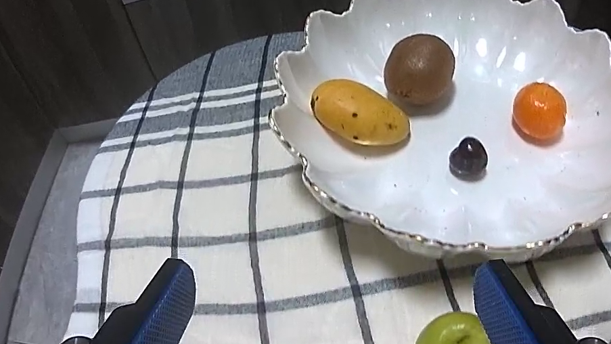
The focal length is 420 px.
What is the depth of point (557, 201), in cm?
26.9
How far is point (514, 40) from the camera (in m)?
0.356
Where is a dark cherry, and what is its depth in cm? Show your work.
Pixel: (467, 158)
Edges: (464, 180), (473, 137)
Apparent size = sqrt((473 - 464)^2 + (180 - 137)^2) = 44 px
Real size: about 3.2 cm
Distance = focal length * real size / apparent size = 420 * 3.2 / 44 = 30.5 cm
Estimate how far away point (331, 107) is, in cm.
30.2
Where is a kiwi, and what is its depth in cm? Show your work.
Pixel: (419, 70)
Edges: (419, 34), (419, 108)
Apparent size = 108 - 34 = 74 px
Real size: about 6.0 cm
Distance = focal length * real size / apparent size = 420 * 6.0 / 74 = 34.1 cm
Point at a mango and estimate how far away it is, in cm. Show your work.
Pixel: (358, 112)
Edges: (312, 91), (405, 141)
Apparent size = sqrt((405 - 312)^2 + (141 - 91)^2) = 106 px
Real size: about 7.9 cm
Distance = focal length * real size / apparent size = 420 * 7.9 / 106 = 31.3 cm
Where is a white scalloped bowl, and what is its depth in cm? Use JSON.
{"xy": [562, 207], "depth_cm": 26.2}
